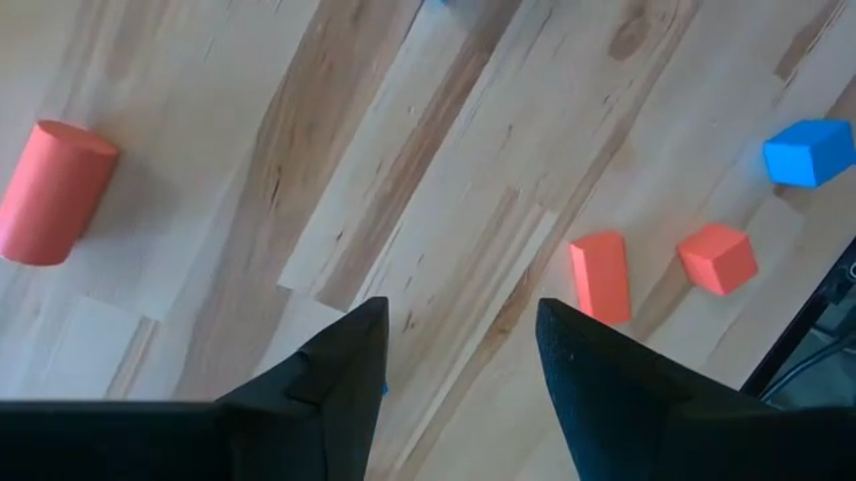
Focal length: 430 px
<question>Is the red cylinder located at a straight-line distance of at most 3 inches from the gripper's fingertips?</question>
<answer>no</answer>
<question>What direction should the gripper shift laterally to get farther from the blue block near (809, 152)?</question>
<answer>left</answer>
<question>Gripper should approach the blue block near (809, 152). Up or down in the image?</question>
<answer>up</answer>
